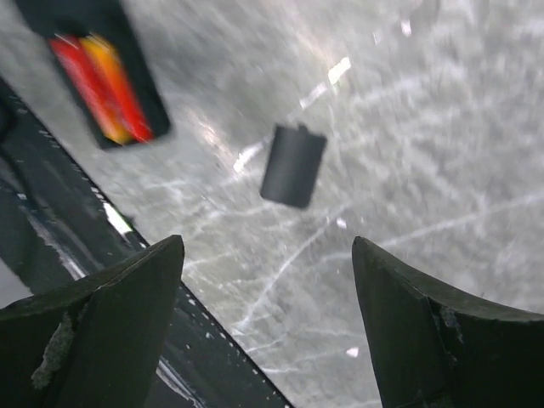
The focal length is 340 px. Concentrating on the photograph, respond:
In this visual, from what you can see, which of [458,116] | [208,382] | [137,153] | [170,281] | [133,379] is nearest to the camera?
[133,379]

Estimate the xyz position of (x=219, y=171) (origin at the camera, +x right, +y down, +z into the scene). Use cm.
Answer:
(-4.6, -2.4, 26.1)

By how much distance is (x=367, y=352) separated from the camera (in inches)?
10.48

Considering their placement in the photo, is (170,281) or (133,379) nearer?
(133,379)

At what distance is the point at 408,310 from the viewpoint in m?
0.083

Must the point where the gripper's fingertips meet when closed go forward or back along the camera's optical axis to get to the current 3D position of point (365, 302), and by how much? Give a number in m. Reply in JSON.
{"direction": "back", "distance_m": 0.024}

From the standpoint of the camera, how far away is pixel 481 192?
9.22 inches

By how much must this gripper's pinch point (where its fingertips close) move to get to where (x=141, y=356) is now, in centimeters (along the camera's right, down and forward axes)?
(-3.8, 3.0, -4.5)

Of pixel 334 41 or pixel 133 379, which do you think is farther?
pixel 334 41

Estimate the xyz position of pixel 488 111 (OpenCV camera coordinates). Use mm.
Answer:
(143, -62, 225)

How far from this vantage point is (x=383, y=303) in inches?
4.03

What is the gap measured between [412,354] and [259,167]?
193 millimetres

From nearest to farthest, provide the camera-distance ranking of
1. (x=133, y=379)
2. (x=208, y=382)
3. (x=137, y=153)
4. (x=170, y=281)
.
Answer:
(x=133, y=379)
(x=170, y=281)
(x=137, y=153)
(x=208, y=382)

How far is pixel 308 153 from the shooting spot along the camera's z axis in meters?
0.244

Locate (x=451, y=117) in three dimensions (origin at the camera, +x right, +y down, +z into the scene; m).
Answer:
(0.120, -0.058, 0.229)

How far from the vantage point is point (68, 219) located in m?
0.287

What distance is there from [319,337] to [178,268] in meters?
0.171

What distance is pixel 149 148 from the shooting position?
26.7 centimetres

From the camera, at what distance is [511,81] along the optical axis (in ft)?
0.723

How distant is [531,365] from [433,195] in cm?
20.9

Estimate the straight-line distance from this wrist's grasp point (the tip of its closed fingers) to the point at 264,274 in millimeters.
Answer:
126

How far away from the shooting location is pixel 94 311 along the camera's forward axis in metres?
0.078

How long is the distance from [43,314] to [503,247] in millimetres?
271

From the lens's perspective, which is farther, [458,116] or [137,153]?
[137,153]

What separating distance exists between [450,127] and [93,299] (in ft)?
0.773

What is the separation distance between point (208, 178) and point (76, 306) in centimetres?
19.5

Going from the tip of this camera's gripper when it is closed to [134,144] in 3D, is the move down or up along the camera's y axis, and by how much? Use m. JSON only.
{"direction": "up", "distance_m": 0.046}
